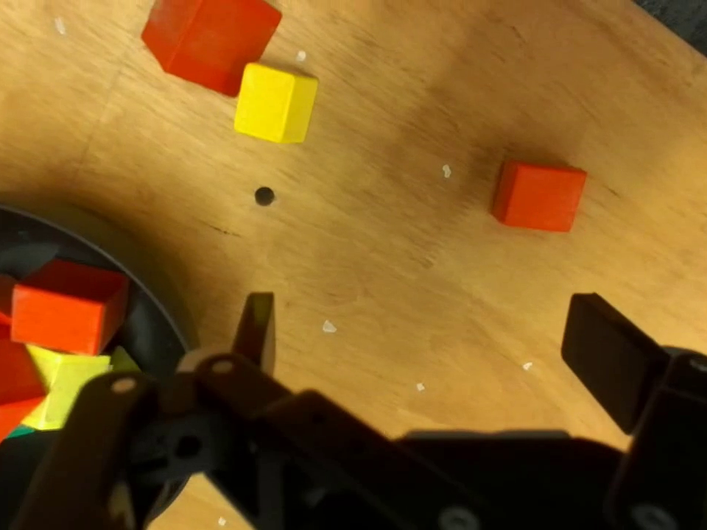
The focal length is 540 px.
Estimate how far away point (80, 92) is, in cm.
23.6
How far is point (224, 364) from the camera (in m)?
0.11
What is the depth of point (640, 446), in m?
0.08
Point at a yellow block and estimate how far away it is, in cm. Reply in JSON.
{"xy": [278, 93], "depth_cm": 21.9}
